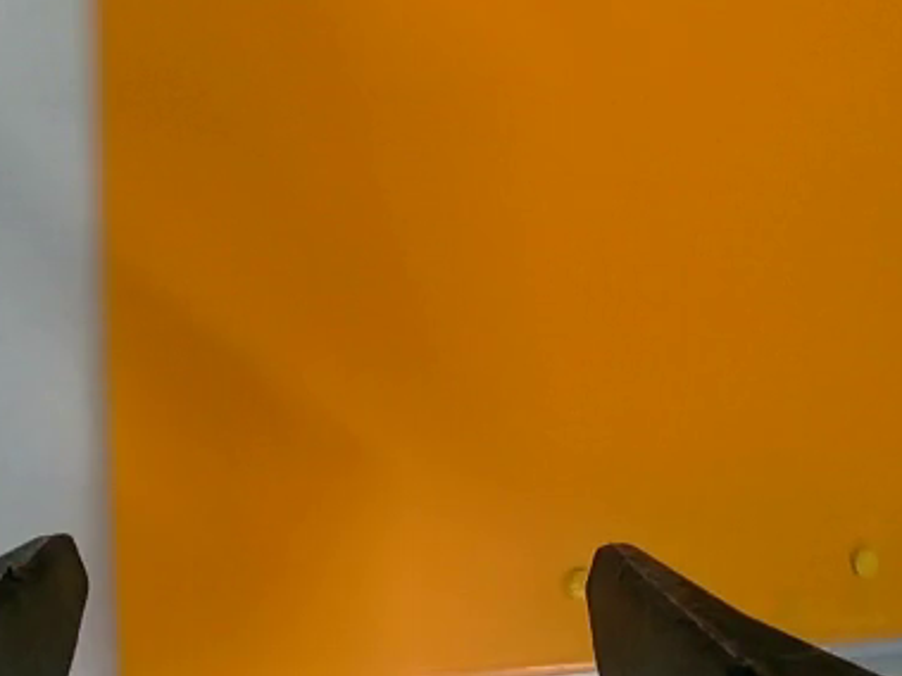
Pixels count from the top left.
(1) The orange notebook sideways from the fingers: how far?
Solution: right: 8.7 centimeters
